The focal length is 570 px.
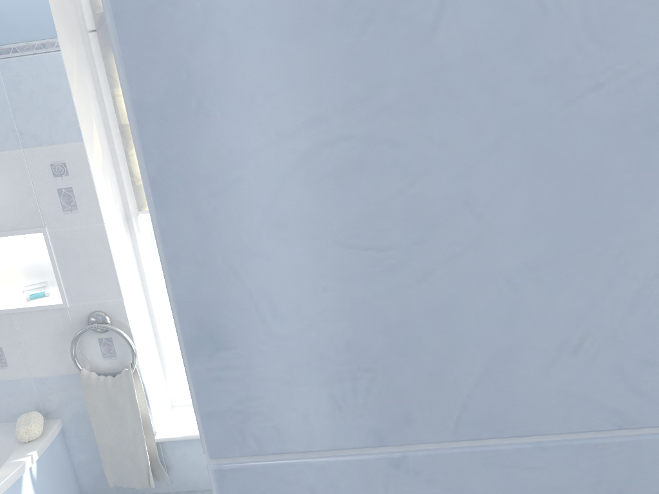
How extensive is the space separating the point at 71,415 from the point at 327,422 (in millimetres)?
2737

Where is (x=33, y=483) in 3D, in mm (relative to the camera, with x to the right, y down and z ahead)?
(-1237, 988, 2383)

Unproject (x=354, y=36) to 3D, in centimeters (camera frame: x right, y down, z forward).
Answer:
(1, -7, 19)

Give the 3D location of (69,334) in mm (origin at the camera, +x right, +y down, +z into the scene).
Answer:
(-1127, 379, 2477)

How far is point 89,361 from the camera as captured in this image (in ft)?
8.25

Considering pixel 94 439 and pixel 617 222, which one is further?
pixel 94 439

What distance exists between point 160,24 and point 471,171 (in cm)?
12

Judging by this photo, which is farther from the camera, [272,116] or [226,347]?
[226,347]

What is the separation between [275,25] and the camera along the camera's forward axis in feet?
0.62

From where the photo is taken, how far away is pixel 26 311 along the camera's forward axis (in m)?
2.45

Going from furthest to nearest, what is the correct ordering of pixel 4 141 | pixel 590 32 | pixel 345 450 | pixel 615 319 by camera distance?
pixel 4 141 > pixel 345 450 > pixel 615 319 > pixel 590 32

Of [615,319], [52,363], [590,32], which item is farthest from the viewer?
[52,363]

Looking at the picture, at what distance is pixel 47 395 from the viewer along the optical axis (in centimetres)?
258

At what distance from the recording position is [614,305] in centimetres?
21

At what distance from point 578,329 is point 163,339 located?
2636 mm

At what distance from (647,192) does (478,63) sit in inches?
3.0

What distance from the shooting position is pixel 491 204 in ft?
0.67

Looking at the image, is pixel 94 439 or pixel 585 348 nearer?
pixel 585 348

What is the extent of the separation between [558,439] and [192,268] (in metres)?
0.16

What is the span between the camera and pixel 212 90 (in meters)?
0.20

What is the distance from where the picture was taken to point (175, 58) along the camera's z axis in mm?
196

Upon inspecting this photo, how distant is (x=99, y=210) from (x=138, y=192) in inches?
8.0

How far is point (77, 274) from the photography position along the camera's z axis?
239 cm
